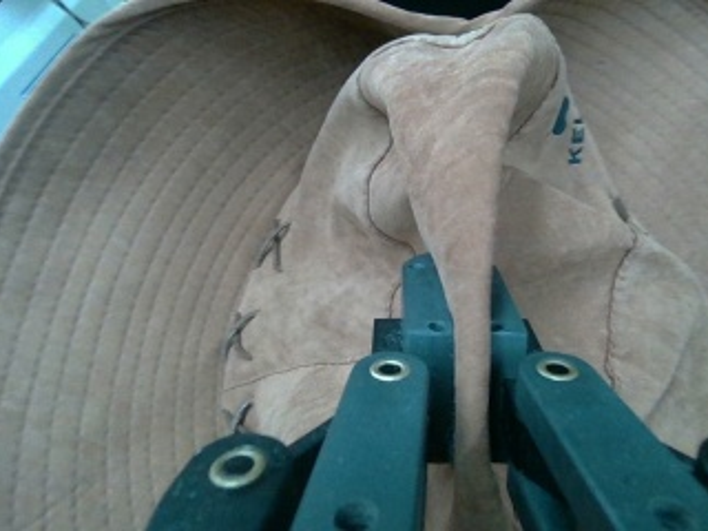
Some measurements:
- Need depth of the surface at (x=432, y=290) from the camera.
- around 9.8 cm
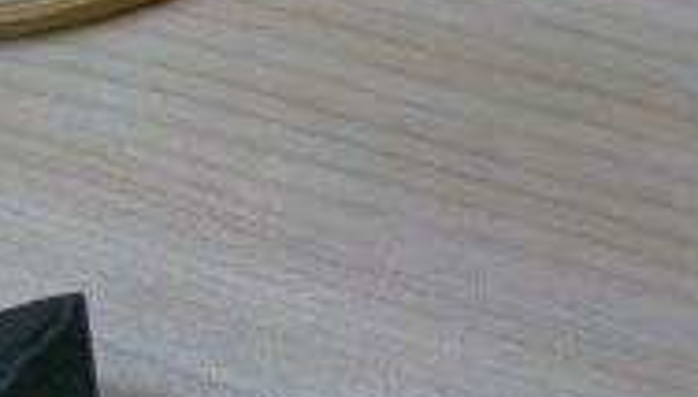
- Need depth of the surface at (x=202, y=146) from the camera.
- around 13.5 cm
